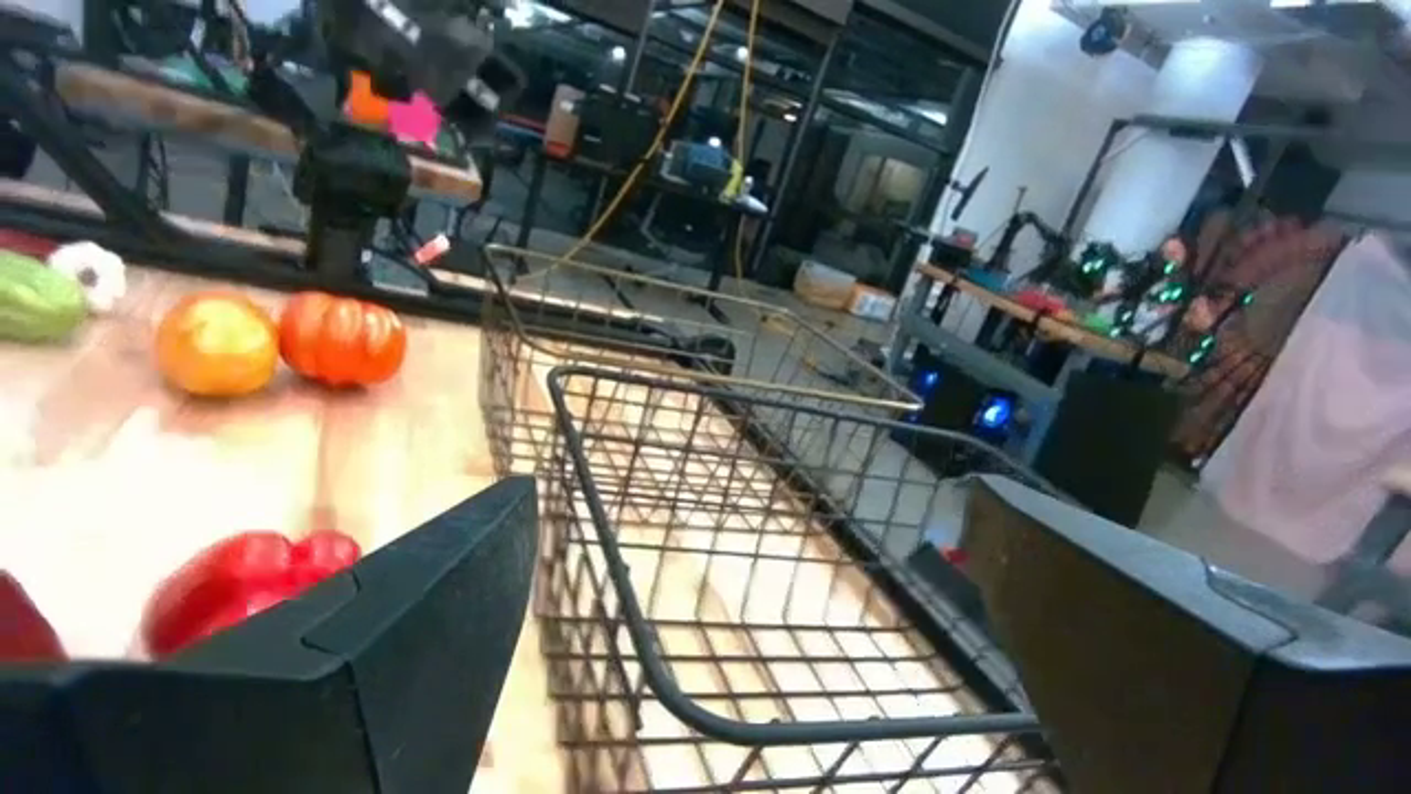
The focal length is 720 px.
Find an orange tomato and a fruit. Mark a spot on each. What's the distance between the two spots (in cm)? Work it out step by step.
Orange tomato: pixel (340, 334), depth ~ 48.2 cm
Fruit: pixel (40, 296), depth ~ 43.5 cm
Offset in the image plane ~ 16.1 cm
Depth offset = 48.2 - 43.5 = 4.7 cm
Total distance = sqrt(offset in the image plane**2 + depth offset**2) = sqrt(16.1**2 + 4.7**2) = 16.8 cm
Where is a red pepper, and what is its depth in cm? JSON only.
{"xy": [256, 570], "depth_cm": 22.8}
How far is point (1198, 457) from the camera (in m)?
4.479
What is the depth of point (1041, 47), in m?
5.097
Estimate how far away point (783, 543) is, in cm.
50.9
